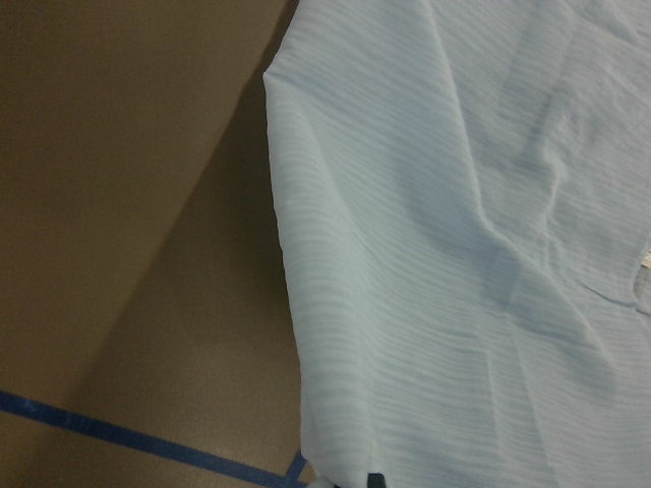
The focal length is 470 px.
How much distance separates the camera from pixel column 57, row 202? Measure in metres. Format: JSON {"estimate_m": 0.246}
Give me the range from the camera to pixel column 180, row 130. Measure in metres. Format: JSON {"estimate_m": 0.263}
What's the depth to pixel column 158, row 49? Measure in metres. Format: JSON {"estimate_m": 0.253}
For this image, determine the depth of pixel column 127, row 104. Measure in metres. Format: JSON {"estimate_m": 0.252}
